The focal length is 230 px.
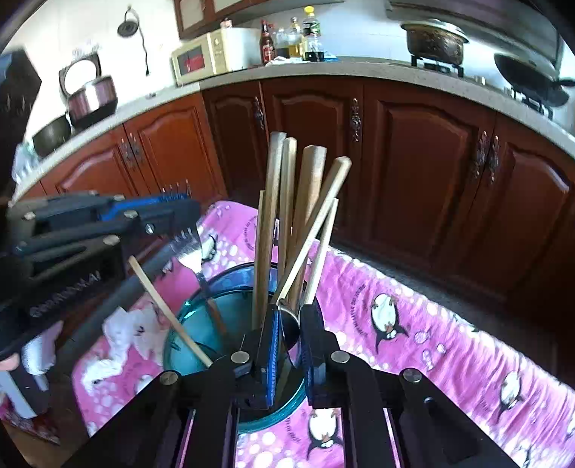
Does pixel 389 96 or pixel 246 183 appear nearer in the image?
pixel 389 96

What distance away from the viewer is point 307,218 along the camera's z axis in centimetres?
12.7

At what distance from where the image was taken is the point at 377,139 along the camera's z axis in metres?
0.659

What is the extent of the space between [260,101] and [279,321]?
91.9cm

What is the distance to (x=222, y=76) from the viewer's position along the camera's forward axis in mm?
822

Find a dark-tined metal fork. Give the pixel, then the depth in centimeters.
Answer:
(187, 245), 13.7 centimeters

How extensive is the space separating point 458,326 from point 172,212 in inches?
10.93

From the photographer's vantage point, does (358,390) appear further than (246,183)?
No

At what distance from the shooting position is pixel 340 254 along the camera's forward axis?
286mm

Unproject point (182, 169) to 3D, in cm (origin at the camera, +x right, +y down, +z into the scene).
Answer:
(-52.2, -33.2, 105.5)

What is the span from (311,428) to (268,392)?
0.184 metres

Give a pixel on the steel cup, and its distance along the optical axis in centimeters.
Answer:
(289, 334), 11.6 centimeters

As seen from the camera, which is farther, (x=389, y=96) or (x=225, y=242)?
(x=389, y=96)

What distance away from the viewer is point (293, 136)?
2.774 feet

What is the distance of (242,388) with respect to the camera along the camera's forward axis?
6.5 cm

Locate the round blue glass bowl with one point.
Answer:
(193, 325)

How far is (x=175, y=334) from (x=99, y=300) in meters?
1.140

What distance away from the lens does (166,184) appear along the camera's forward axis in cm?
101.1

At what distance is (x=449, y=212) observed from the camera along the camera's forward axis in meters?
0.625

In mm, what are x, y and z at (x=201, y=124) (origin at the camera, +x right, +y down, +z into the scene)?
(-429, -560, 1032)
